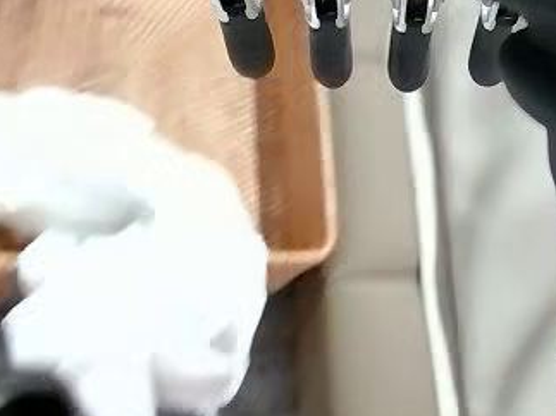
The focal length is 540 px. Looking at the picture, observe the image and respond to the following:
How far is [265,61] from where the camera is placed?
169 mm

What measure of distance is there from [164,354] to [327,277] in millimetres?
166

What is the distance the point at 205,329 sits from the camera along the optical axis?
328 millimetres

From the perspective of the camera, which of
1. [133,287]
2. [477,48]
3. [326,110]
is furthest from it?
[326,110]

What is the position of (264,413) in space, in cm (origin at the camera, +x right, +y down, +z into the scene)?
(-1.2, 21.8, 58.1)

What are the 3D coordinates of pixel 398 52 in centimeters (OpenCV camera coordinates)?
(3.6, -4.7, 15.4)

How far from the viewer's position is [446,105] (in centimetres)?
45.8

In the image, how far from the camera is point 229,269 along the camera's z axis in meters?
0.33

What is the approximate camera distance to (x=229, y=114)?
1.729ft

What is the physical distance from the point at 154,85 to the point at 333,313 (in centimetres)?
26.9

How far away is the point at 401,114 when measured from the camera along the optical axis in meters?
0.46

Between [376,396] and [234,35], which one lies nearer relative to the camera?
[234,35]

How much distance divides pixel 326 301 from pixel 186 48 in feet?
0.92

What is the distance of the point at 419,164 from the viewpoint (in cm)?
44.4

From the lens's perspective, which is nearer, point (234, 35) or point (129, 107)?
point (234, 35)

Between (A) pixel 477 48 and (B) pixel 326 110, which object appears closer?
(A) pixel 477 48

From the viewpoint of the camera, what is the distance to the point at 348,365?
42.1 cm

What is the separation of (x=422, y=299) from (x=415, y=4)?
1.010ft

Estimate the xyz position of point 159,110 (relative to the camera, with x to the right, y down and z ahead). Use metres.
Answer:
(-0.107, -0.090, 0.512)

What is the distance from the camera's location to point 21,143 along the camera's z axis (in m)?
0.39

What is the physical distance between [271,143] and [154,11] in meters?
0.17

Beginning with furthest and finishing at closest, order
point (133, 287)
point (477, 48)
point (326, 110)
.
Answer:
point (326, 110) → point (133, 287) → point (477, 48)

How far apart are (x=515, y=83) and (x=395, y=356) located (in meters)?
0.37
